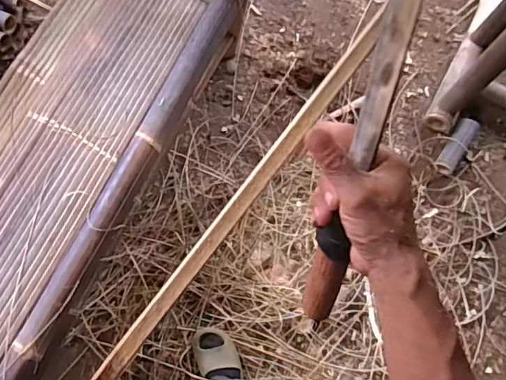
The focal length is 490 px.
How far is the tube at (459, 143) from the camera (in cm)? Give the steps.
Edge pixels: (473, 119), (440, 174)
Physical size ~ 19.8 cm
Size in pixels = sqrt((473 - 440)**2 + (174 - 119)**2) = 64 px
Distance from the camera = focal length * physical size / size in pixels = 490 * 19.8 / 64 = 151.6 cm
